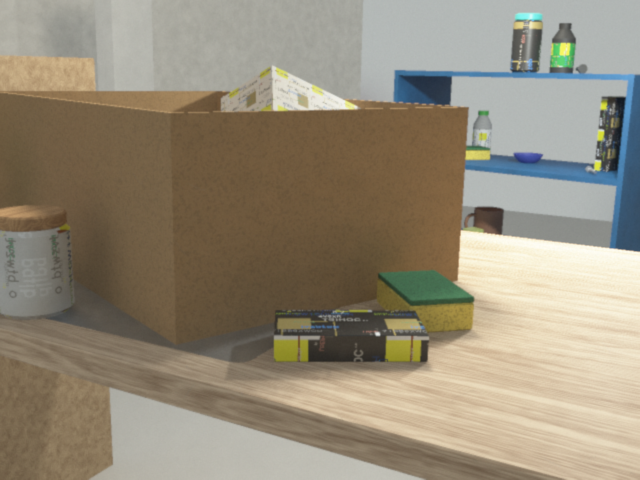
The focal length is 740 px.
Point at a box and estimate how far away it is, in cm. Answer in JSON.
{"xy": [349, 336], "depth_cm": 67.2}
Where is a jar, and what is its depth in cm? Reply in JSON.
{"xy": [35, 262], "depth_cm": 75.8}
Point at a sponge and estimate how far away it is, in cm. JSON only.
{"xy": [427, 299], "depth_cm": 75.1}
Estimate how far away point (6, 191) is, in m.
1.114
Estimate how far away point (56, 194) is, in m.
0.935
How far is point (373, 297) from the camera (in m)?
0.865
